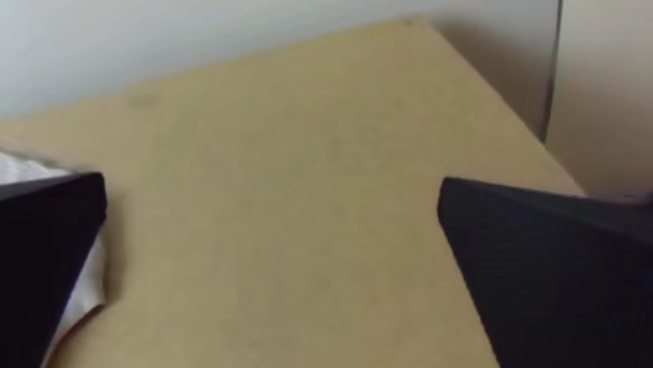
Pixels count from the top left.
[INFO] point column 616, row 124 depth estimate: 930 millimetres
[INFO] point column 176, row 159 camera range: 439 millimetres
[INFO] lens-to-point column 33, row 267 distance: 77 millimetres
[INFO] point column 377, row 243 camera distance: 358 millimetres
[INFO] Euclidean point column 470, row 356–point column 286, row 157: 218 millimetres
